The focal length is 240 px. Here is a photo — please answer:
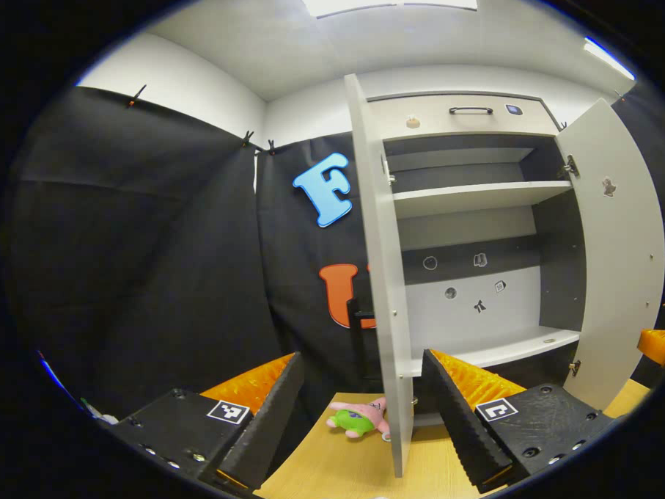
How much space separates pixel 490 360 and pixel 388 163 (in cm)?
61.3

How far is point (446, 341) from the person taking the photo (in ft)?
1.991

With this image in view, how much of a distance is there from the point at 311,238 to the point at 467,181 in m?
0.624

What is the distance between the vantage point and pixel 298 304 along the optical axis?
0.947m

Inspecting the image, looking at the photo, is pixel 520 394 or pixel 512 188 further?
pixel 512 188

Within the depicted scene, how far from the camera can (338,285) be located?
0.907 metres

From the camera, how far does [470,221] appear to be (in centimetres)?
59.0

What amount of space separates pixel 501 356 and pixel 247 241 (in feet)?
3.194

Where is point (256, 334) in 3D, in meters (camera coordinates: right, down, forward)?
(-0.319, 0.383, 0.863)

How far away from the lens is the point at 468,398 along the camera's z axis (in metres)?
0.071

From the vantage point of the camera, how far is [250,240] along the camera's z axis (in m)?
0.943

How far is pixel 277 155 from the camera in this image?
3.249 feet

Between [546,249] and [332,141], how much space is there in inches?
37.35

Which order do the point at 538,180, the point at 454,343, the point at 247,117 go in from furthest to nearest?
1. the point at 247,117
2. the point at 454,343
3. the point at 538,180

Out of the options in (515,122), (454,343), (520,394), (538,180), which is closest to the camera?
(520,394)

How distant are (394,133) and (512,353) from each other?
2.091ft

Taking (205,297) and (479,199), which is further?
(205,297)

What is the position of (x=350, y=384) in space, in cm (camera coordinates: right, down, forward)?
(6.1, 69.8, 90.3)

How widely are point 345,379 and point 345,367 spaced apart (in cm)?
7.7

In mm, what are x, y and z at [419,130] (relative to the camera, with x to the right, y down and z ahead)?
(171, -283, 403)

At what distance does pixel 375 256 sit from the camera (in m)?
0.208

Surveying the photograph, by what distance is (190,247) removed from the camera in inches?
27.70

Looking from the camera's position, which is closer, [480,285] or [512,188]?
[512,188]
